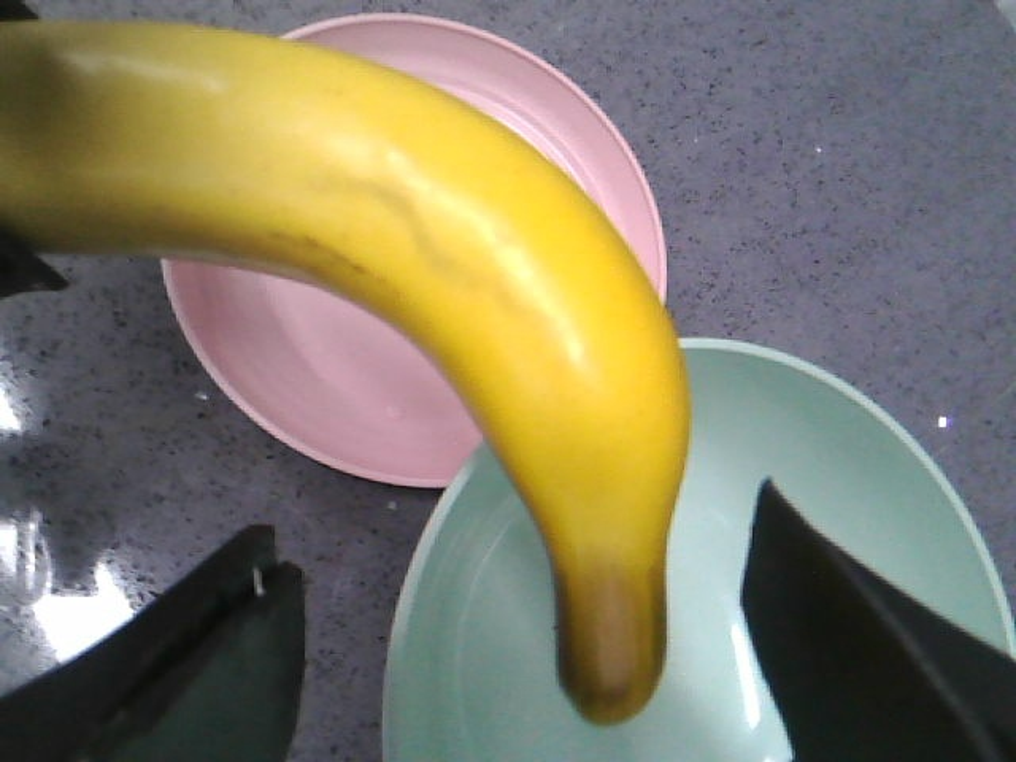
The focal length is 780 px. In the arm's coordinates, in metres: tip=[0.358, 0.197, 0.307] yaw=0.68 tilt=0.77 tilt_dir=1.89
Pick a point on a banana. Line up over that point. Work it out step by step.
Banana: at (256, 151)
Where the gripper would land: (409, 608)
Offset right in the image ≈ -0.044 m
Offset up in the image ≈ 0.063 m
Image right, in the arm's axes = (cos(yaw), sin(yaw)) = (cos(0.68), sin(0.68)) = (0.778, 0.629)
Image up, in the arm's axes = (-sin(yaw), cos(yaw)) = (-0.629, 0.778)
Move = offset right × image right + offset up × image up = -0.044 × (0.778, 0.629) + 0.063 × (-0.629, 0.778) = (-0.074, 0.021) m
New position = tip + move = (0.358, 0.197) + (-0.074, 0.021) = (0.284, 0.218) m
Distance to move = √((-0.074)² + 0.021²) = 0.077 m
Lined up already (within 0.02 m)? 0.077 ≥ 0.02, so no
